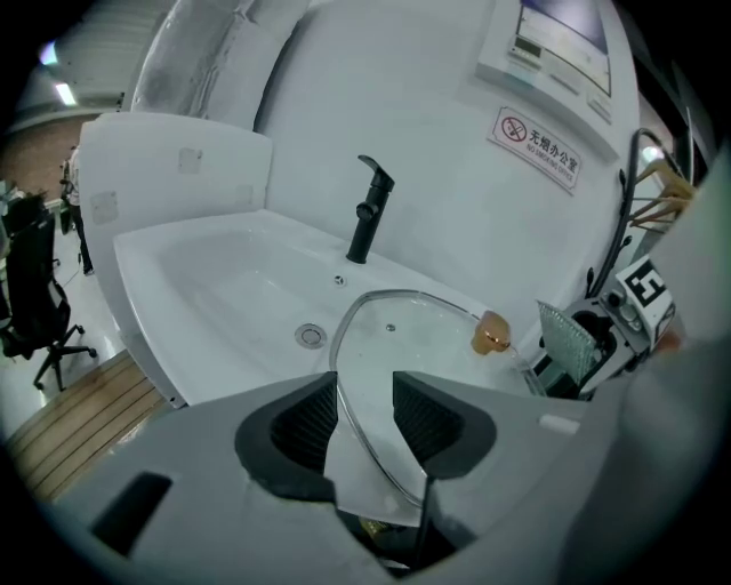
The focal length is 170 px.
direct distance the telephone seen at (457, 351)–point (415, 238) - Not in frame.
